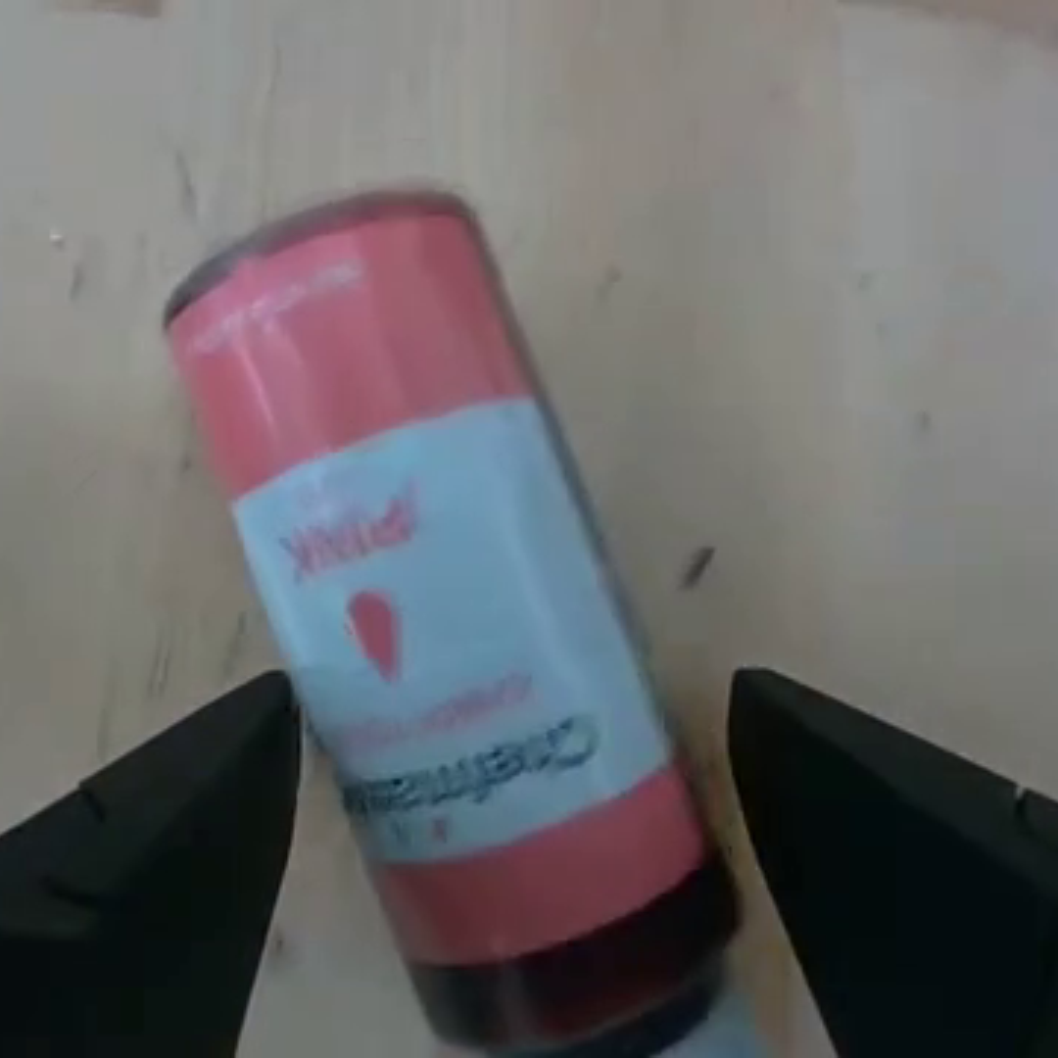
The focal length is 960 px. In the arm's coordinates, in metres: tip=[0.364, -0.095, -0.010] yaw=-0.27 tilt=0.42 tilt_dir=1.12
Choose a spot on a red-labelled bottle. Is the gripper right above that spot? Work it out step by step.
Red-labelled bottle: at (433, 683)
Where the gripper would land: (522, 705)
Offset right in the picture ≈ -0.012 m
Offset up in the picture ≈ 0.005 m
Picture right, in the arm's axes = (cos(yaw), sin(yaw)) = (cos(-0.27), sin(-0.27)) = (0.964, -0.267)
Picture up, in the arm's axes = (-sin(yaw), cos(yaw)) = (0.267, 0.964)
Move = offset right × picture right + offset up × picture up = -0.012 × (0.964, -0.267) + 0.005 × (0.267, 0.964) = (-0.010, 0.008) m
New position = tip + move = (0.364, -0.095) + (-0.010, 0.008) = (0.354, -0.087) m
Distance to move = √((-0.010)² + 0.008²) = 0.013 m
Lined up (within 0.02 m)? 0.013 < 0.02, so yes
